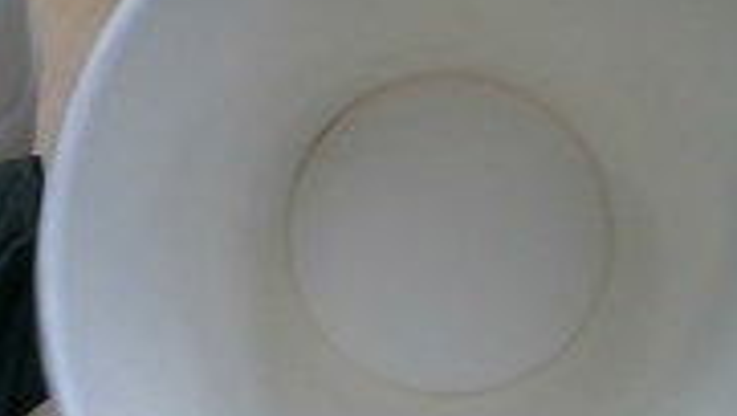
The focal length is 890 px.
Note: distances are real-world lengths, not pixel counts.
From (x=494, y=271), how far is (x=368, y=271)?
17 millimetres

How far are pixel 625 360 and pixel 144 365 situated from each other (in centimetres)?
5.4

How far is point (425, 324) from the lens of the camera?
122 mm

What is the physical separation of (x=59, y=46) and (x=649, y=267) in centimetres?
26.3

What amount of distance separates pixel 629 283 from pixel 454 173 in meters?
0.026

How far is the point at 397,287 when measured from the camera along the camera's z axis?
0.400 ft

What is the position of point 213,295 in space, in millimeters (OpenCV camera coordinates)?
(-17, 10, 98)

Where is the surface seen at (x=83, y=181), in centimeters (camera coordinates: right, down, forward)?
(-2.5, -0.2, 7.7)

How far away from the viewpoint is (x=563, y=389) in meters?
0.109

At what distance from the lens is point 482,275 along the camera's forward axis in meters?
0.120

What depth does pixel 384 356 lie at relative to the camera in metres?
0.123

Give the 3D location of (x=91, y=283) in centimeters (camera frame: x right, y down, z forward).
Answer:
(-2.5, 0.7, 7.9)

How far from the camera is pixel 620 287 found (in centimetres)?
11.2

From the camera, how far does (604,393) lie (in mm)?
103

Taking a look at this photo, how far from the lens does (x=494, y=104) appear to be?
111 mm

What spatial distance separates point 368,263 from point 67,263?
0.172ft

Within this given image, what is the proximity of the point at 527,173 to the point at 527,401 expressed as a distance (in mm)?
29

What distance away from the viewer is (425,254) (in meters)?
0.120
